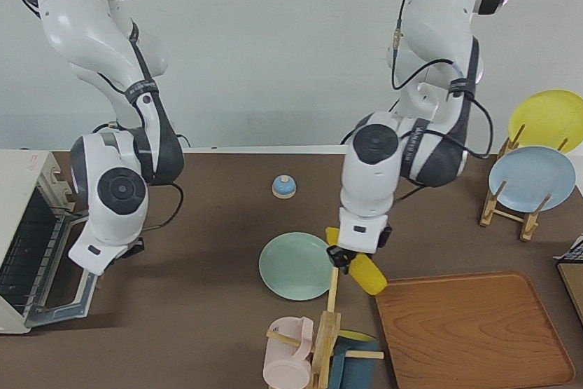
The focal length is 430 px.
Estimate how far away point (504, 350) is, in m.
0.91
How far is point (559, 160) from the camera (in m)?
1.01
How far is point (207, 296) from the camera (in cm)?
97.4
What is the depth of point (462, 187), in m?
1.17
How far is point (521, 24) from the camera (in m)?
1.61
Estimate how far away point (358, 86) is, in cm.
180.8
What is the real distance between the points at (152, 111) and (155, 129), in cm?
3.4
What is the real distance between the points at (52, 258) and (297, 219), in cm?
58.1
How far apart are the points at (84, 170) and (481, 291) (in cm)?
86.6
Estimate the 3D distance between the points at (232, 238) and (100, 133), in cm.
46.3
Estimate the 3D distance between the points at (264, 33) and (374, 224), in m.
1.17
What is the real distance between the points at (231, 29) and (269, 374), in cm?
133.2
